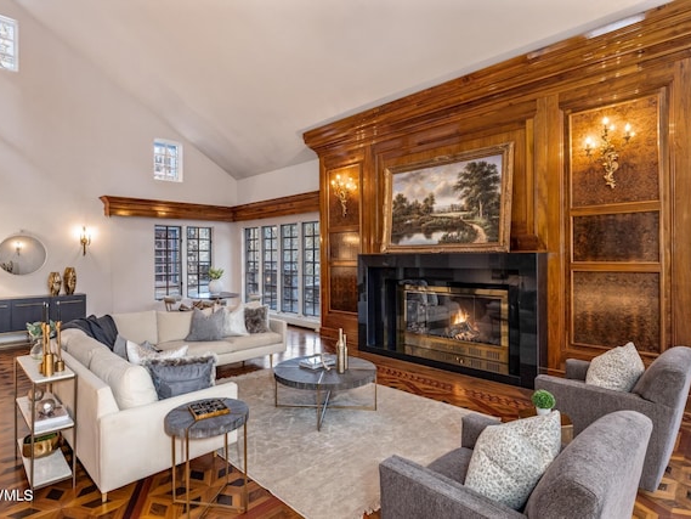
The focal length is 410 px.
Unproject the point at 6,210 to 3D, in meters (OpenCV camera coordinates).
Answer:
(-6.06, -0.87, 7.09)

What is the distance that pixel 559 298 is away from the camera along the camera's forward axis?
14.8 ft

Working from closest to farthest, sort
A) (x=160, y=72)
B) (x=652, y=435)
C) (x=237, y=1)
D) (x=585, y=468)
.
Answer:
(x=585, y=468), (x=652, y=435), (x=237, y=1), (x=160, y=72)

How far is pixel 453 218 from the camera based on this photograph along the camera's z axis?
17.5 feet

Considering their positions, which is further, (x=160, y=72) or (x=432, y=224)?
(x=160, y=72)

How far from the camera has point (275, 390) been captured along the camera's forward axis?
4300 mm

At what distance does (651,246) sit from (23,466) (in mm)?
5615

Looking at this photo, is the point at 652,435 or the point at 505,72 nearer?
the point at 652,435

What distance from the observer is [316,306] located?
28.6 ft

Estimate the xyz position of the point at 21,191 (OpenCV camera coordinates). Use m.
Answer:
(-5.91, -1.24, 7.23)

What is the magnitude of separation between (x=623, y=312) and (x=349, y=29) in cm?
444

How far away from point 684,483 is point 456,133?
13.7 feet

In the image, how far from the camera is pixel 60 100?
25.0ft

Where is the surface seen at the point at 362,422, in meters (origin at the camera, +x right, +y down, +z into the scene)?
(0.15, 1.49, 3.72)

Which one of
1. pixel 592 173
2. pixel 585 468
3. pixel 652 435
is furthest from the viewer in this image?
pixel 592 173

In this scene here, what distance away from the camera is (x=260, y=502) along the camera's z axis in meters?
2.50

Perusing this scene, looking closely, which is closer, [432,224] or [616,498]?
[616,498]

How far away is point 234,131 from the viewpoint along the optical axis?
826 cm

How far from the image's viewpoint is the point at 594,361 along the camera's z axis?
306 cm

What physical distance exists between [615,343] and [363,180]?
12.9 feet

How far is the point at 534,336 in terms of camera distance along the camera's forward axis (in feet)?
14.9

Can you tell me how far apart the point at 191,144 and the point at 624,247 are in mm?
8702

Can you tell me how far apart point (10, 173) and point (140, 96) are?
9.32ft
